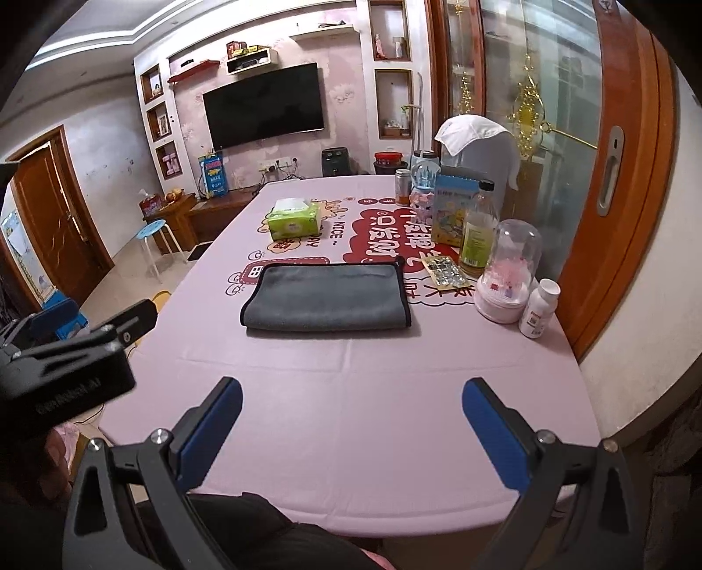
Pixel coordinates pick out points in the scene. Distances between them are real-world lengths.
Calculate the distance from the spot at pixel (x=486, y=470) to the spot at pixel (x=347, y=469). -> About 0.178 m
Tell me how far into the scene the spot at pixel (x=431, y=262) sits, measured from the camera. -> About 0.567 m
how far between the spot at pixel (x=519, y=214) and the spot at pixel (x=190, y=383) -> About 0.955 m
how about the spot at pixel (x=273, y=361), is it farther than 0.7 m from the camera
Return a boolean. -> False
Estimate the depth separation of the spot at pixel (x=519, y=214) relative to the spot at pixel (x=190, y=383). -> About 0.307 m
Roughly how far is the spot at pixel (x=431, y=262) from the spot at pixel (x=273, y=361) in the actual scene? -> About 0.382 m
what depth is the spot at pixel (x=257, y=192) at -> About 2.203 m
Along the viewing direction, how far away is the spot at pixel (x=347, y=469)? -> About 0.286 m
